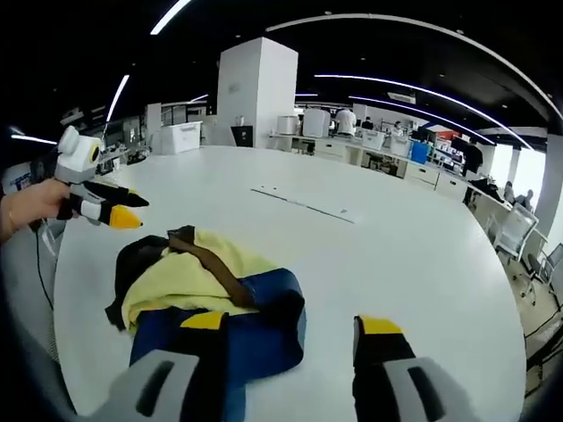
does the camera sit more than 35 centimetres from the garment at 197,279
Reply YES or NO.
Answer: NO
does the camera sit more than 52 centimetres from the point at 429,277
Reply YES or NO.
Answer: NO
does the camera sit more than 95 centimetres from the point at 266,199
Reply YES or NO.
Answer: NO
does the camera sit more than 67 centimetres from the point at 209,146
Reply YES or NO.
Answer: YES
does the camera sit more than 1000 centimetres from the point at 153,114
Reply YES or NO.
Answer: NO
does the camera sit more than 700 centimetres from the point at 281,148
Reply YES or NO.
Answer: NO
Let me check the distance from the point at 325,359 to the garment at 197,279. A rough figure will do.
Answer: approximately 15 centimetres
